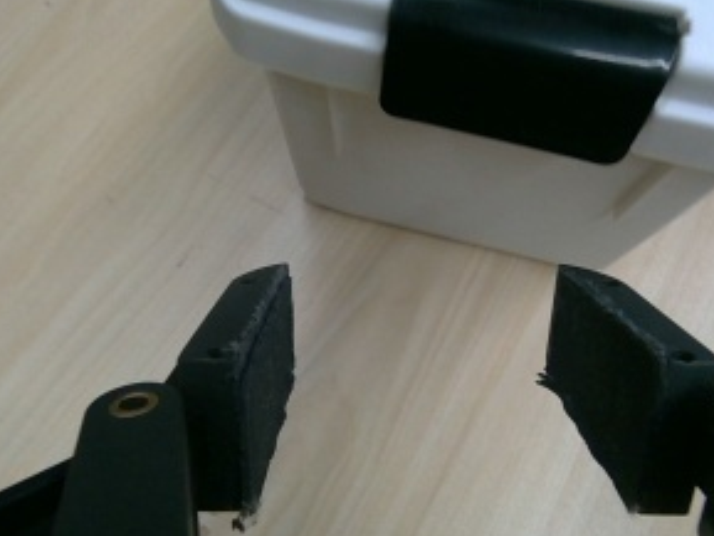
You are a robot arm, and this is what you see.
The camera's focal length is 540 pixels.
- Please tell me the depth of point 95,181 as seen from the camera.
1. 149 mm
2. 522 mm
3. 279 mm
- 3
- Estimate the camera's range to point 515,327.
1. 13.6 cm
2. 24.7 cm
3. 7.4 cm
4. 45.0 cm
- 2
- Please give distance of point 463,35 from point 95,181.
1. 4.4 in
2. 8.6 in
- 2
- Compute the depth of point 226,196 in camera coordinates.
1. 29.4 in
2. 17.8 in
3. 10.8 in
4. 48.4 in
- 3
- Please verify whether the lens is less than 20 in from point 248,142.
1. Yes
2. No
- 1
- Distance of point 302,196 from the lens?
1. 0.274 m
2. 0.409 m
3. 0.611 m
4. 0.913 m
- 1
